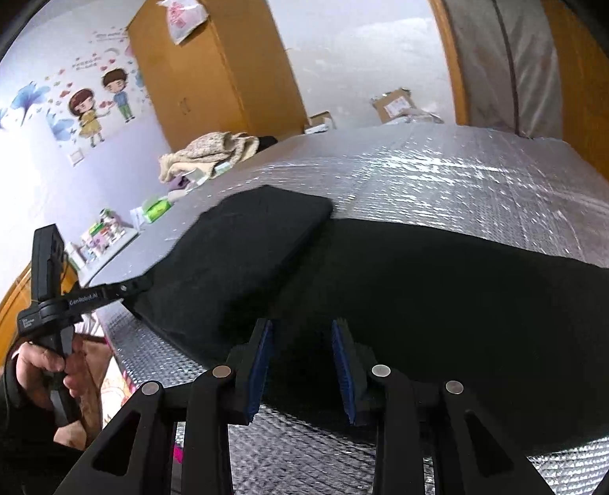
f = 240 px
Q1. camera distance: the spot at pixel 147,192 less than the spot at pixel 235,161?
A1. No

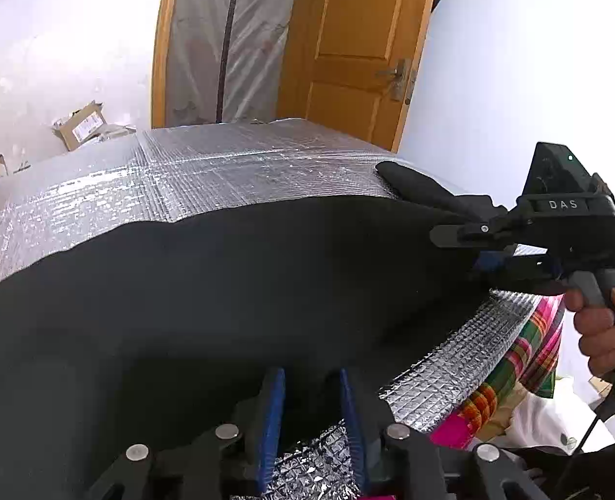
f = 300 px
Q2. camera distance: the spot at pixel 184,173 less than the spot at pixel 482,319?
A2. No

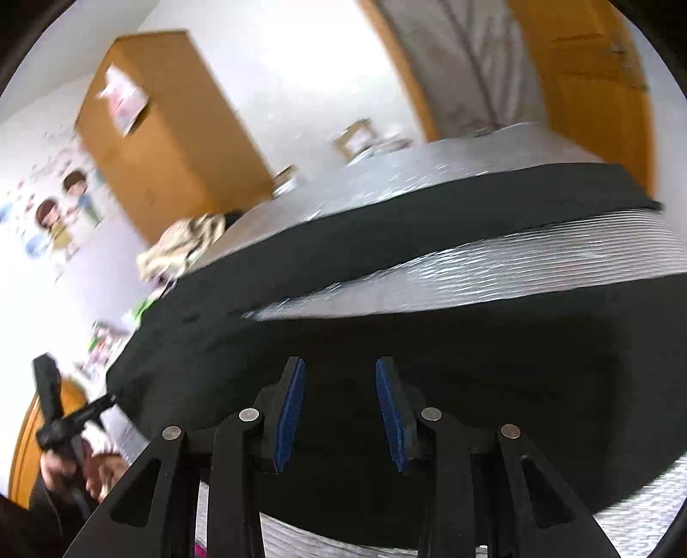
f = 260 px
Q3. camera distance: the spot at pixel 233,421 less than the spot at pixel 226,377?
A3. Yes

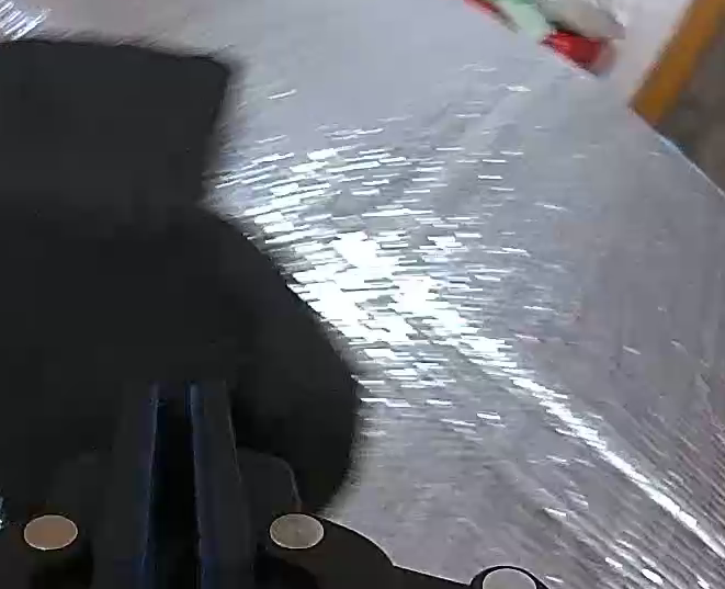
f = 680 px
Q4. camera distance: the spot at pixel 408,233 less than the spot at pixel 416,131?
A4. Yes

